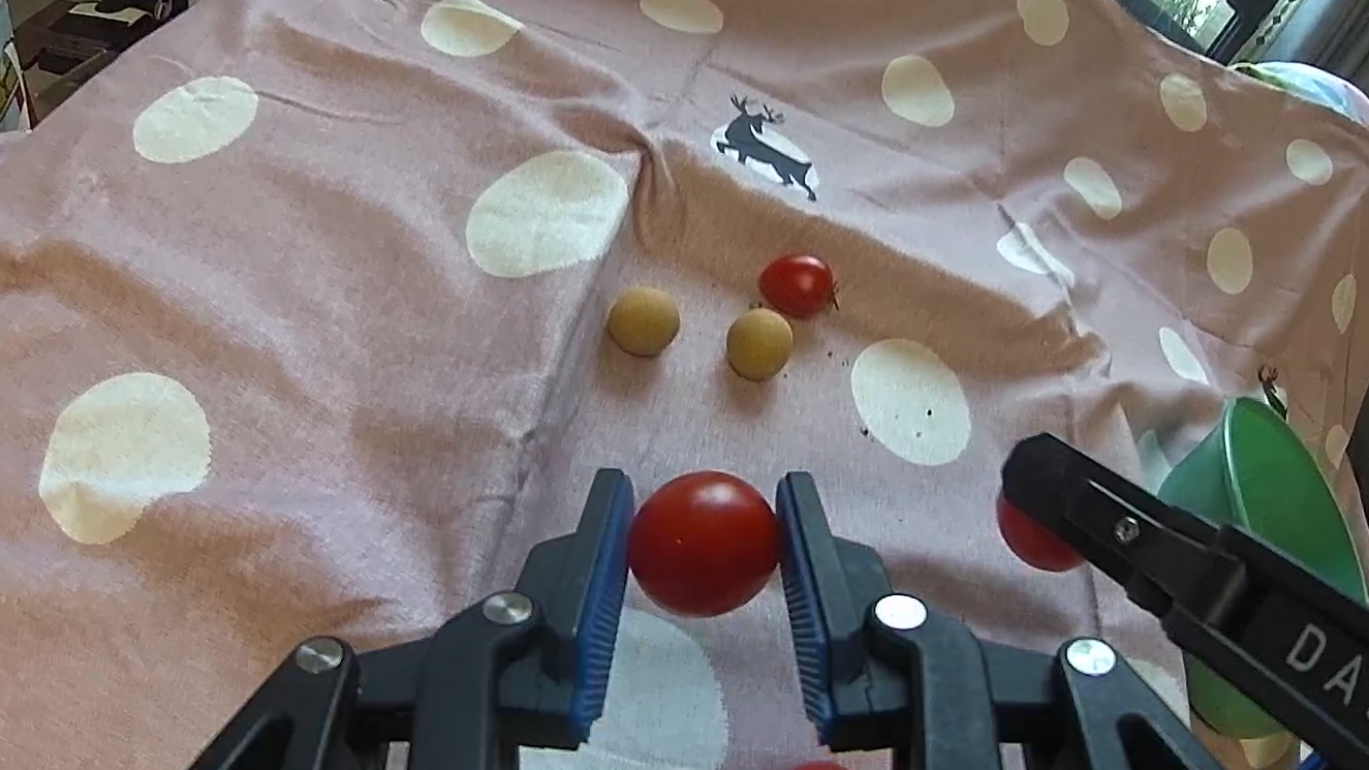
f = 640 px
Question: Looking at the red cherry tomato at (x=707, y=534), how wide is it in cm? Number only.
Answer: 2.8

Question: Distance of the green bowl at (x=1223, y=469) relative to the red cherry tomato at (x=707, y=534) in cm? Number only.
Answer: 26.4

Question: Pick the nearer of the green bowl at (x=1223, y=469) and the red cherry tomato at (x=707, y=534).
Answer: red cherry tomato

